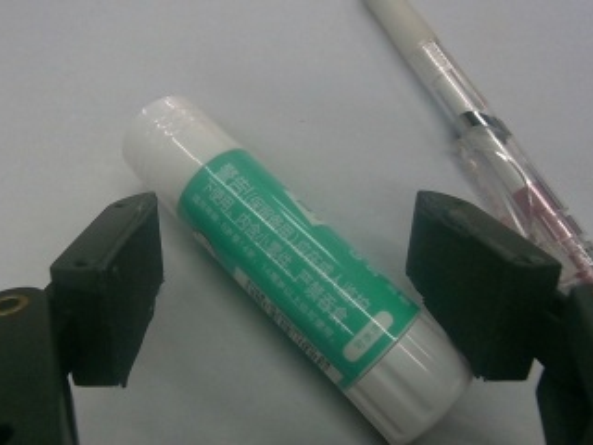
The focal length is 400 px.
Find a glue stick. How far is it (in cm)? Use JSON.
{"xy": [362, 330], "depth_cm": 8.0}
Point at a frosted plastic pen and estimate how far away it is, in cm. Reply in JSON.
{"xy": [527, 204], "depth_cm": 11.0}
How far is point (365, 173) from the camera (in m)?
0.125
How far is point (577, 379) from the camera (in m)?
0.060
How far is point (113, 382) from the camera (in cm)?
7.0
